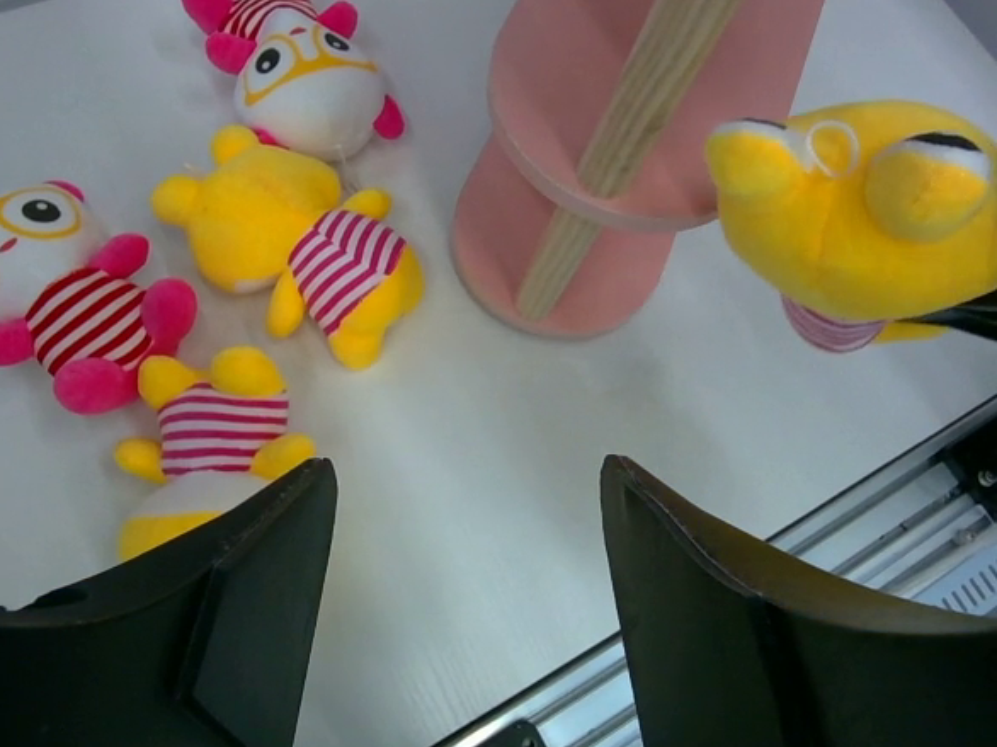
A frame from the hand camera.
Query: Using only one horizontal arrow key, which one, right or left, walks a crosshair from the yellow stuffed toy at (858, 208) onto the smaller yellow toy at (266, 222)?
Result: Left
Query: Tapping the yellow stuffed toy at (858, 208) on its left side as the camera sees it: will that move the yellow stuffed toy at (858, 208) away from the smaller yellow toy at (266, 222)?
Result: Yes
